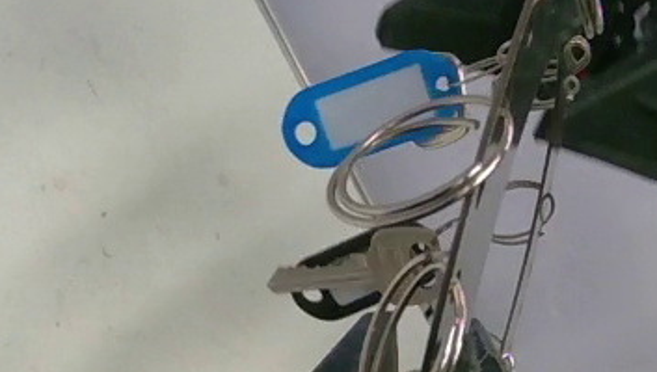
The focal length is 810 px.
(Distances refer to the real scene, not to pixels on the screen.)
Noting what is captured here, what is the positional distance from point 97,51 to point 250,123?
6.29 inches

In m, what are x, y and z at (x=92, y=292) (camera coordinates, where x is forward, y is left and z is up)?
(0.557, 0.153, -0.072)

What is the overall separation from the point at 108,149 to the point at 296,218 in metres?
0.20

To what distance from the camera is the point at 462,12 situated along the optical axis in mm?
319

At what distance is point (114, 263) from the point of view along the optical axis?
1.905ft

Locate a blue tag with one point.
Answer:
[373,103]

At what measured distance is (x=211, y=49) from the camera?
75.6cm

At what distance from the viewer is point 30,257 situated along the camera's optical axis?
533 mm

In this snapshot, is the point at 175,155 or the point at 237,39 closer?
the point at 175,155

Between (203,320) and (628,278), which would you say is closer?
(203,320)

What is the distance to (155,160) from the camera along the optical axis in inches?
25.51

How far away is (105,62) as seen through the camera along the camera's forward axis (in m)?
0.65

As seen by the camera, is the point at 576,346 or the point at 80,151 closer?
the point at 80,151

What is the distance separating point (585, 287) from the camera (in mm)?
860

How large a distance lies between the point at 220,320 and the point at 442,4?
1.263ft

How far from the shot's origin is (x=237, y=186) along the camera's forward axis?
2.335 feet

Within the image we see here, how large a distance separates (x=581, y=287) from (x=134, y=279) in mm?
499

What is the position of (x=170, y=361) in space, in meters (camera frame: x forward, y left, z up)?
(0.584, 0.109, -0.125)
